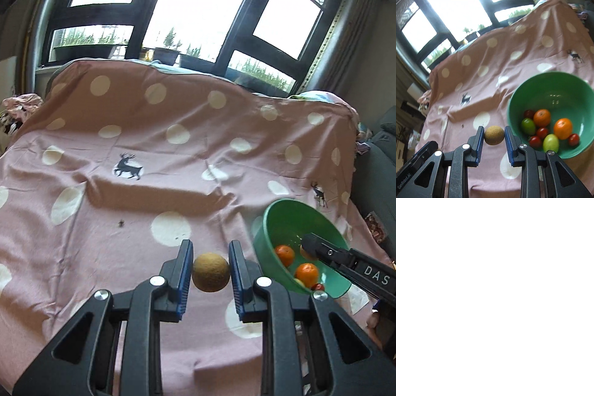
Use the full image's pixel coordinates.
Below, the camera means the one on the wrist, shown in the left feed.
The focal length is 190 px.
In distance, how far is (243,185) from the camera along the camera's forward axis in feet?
1.461

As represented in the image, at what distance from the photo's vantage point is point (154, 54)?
0.952 m

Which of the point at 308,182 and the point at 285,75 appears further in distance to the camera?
the point at 285,75

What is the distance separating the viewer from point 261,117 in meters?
0.582

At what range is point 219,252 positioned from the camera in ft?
0.933

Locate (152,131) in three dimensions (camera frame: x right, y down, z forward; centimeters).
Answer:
(-12.5, -17.9, 48.0)

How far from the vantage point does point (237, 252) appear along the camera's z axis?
10.2cm

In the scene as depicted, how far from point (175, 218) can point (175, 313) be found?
0.259 meters

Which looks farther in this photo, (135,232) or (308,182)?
(308,182)

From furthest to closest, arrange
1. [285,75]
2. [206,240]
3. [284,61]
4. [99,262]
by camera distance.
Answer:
[285,75], [284,61], [206,240], [99,262]

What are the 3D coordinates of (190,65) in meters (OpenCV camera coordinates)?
(-0.065, -0.889, 1.027)

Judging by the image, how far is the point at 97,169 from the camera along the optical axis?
12.39 inches

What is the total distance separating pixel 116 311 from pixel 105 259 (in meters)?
0.197

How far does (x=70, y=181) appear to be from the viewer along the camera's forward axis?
27.9 cm

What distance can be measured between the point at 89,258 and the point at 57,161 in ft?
0.809

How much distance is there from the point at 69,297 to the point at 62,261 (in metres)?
0.046

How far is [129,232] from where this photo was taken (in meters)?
0.275
